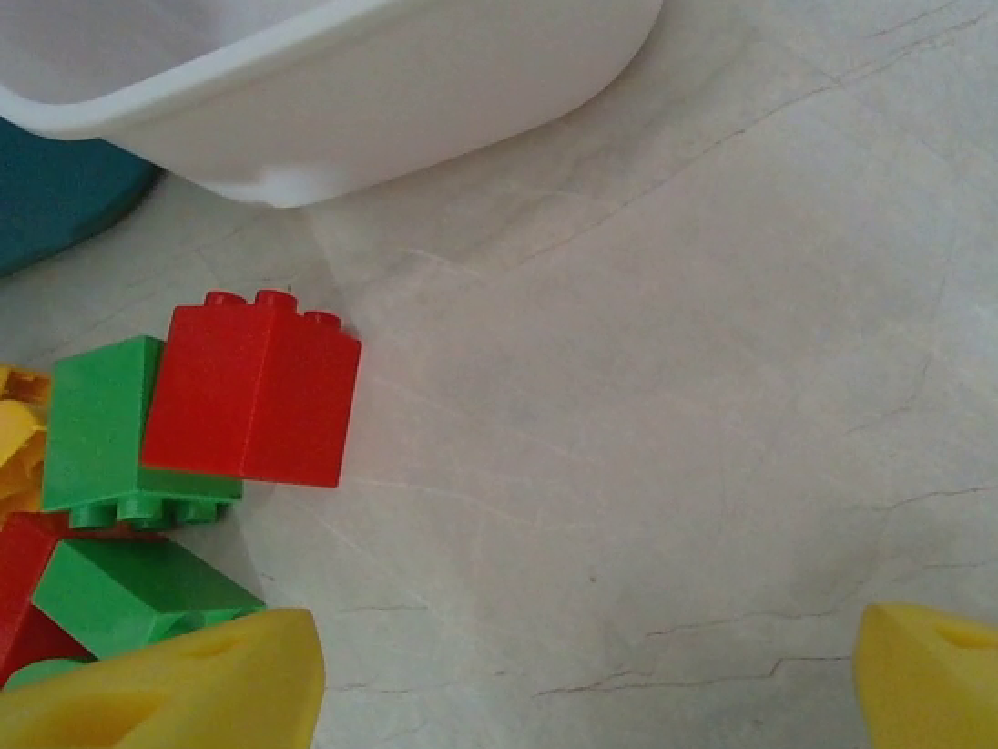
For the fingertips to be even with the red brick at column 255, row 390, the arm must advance 6.8cm.
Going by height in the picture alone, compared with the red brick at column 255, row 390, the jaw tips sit lower.
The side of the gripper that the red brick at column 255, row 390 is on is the left.
